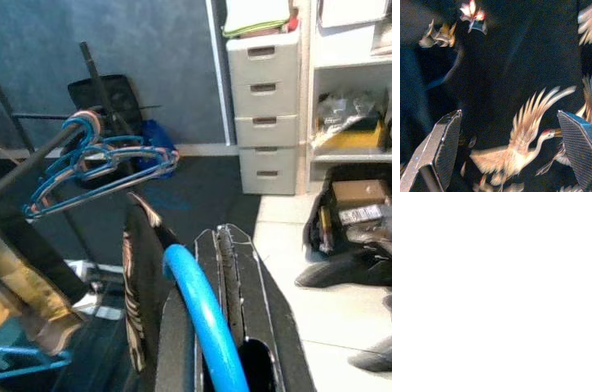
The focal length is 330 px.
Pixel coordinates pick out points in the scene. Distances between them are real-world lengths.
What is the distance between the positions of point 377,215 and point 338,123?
0.40 meters

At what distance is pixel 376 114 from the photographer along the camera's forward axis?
1355 mm

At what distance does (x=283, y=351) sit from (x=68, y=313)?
0.60 m

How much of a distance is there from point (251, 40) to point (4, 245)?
103.2cm

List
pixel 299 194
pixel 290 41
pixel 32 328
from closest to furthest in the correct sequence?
pixel 32 328 < pixel 290 41 < pixel 299 194

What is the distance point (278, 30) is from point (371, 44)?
1.036ft

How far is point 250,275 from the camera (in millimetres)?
82

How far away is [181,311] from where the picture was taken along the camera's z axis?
73 mm

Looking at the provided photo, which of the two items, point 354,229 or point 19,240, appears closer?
point 19,240

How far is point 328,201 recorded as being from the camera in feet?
4.32

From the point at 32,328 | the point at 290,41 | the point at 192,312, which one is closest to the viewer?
the point at 192,312

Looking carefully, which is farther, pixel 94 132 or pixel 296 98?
pixel 296 98

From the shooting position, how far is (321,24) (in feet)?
3.65

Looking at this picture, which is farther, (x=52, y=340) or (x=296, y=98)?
(x=296, y=98)

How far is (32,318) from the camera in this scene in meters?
0.55

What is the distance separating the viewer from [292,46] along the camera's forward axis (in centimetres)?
112.5

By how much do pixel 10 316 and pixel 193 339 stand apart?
0.56 meters

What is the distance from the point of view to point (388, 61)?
113.5 cm

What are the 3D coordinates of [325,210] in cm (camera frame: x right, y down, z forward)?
(51.5, 5.7, 131.1)

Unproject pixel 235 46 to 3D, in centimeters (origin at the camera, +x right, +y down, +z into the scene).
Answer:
(14.3, -53.9, 118.8)

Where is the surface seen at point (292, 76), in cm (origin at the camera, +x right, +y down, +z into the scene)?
(34.8, -43.1, 119.0)

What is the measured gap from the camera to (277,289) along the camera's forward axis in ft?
0.26

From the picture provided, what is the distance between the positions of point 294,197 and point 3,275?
4.275ft
